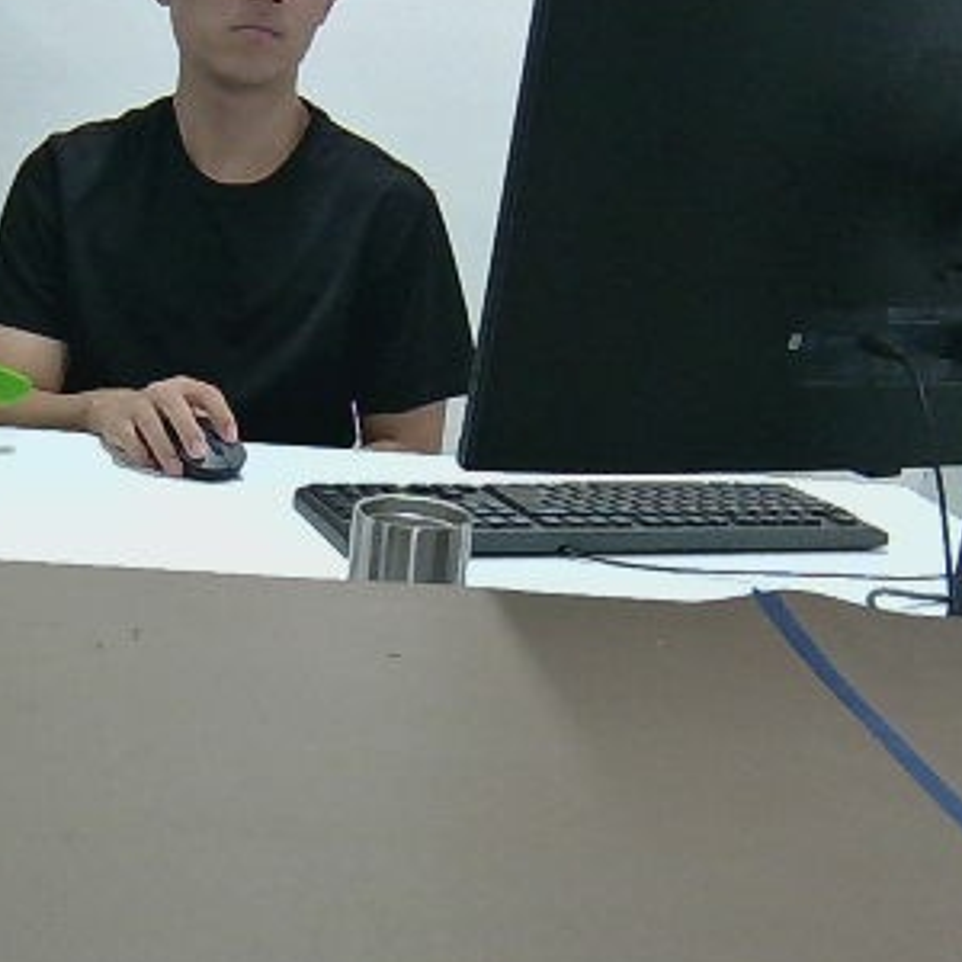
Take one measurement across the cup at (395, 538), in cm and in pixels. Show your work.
True size ≈ 5.6 cm
Opposite edges: (351, 538), (469, 538)
Size in the image = 469 - 351 = 118 px
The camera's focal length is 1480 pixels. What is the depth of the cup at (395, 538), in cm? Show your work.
Distance from the camera = focal length * true size / size in the image = 1480 * 5.6 / 118 = 70.2 cm
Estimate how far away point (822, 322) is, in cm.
75.7
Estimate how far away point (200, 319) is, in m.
1.434
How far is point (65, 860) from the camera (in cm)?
40.8
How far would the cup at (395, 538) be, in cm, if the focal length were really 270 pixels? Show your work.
Distance from the camera = focal length * true size / size in the image = 270 * 5.6 / 118 = 12.8 cm
